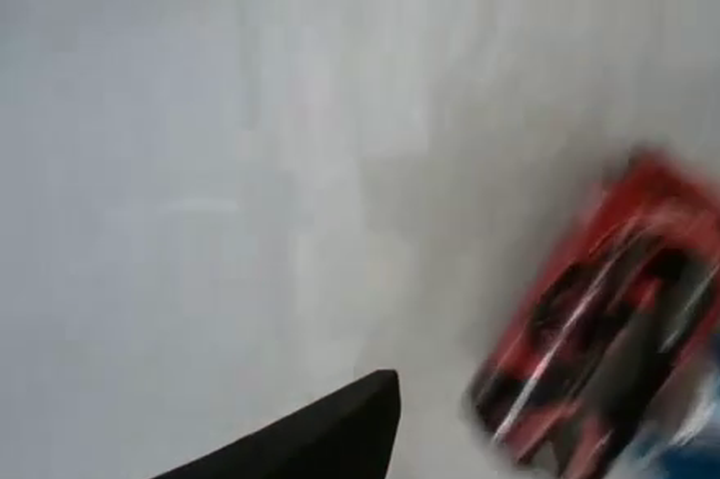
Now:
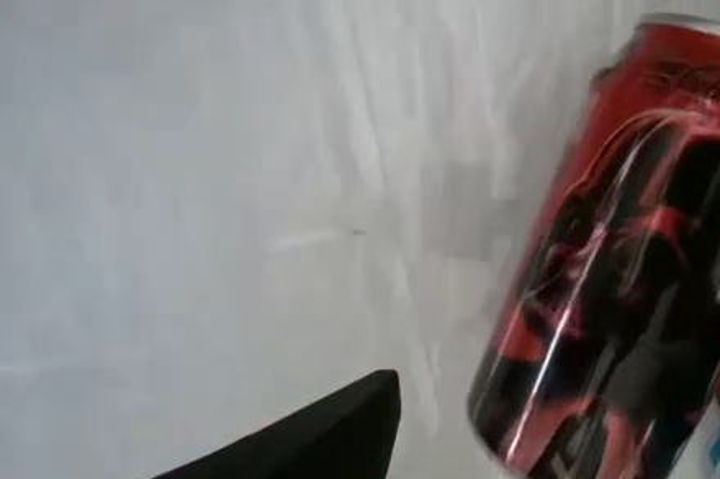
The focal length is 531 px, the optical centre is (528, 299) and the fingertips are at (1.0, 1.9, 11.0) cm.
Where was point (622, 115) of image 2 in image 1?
[624, 214]
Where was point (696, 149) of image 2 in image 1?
[673, 245]
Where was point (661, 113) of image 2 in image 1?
[652, 218]
